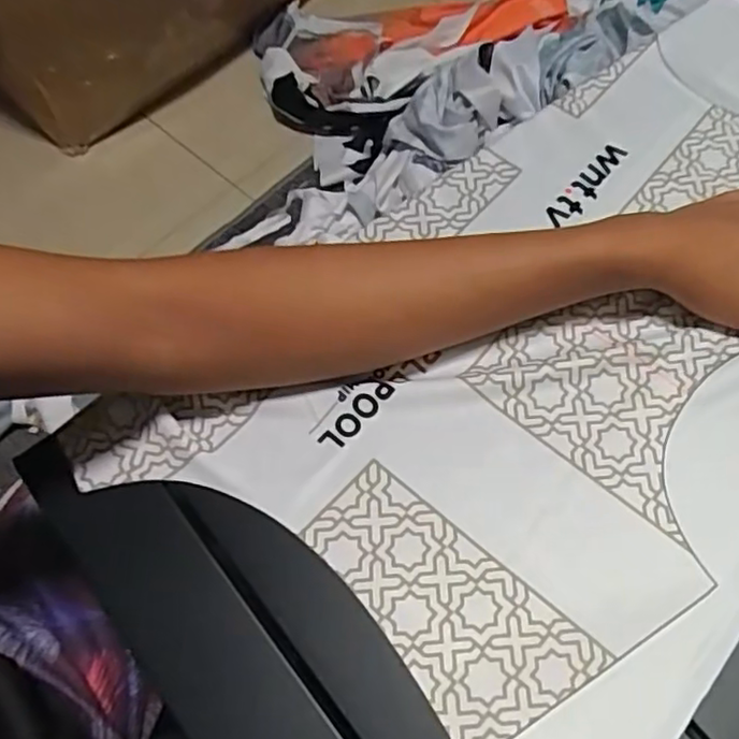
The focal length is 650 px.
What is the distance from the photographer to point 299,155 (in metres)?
1.069

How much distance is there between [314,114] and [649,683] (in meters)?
1.010

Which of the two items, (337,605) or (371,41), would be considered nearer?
(337,605)

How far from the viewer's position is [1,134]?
3.784 feet

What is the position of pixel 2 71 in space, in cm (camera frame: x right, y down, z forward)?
(-50.1, -41.1, 108.7)

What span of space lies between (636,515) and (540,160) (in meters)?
0.232

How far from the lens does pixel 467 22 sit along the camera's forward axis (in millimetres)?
1139

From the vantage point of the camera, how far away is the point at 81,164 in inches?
45.33

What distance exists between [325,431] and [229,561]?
3.14 inches

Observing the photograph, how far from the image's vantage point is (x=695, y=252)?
311 millimetres

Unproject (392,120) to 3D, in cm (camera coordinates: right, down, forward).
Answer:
(4.3, -35.4, 99.5)

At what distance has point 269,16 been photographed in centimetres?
125.7

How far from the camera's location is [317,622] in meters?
0.303

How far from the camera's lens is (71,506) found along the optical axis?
1.170 feet

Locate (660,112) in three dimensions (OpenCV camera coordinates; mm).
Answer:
(190, -167, 416)

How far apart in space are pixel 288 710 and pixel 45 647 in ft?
0.726

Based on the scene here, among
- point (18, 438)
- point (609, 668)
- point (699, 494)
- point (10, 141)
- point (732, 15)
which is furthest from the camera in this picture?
point (10, 141)

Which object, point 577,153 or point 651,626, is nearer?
point 651,626

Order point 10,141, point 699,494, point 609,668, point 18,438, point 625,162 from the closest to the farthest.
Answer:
point 609,668 → point 699,494 → point 625,162 → point 18,438 → point 10,141

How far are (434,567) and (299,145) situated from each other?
0.901m

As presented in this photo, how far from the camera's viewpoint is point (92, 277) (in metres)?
0.312

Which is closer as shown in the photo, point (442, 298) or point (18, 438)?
point (442, 298)

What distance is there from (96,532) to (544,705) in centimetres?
23.7
